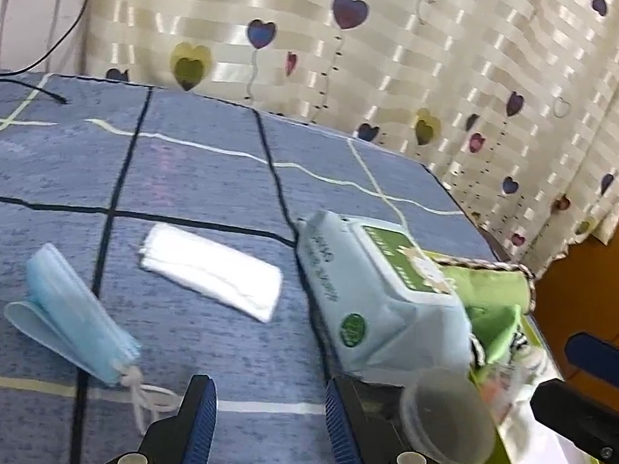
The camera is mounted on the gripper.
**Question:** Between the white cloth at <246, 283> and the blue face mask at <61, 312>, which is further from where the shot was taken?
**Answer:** white cloth

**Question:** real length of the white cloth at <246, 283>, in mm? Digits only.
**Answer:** 105

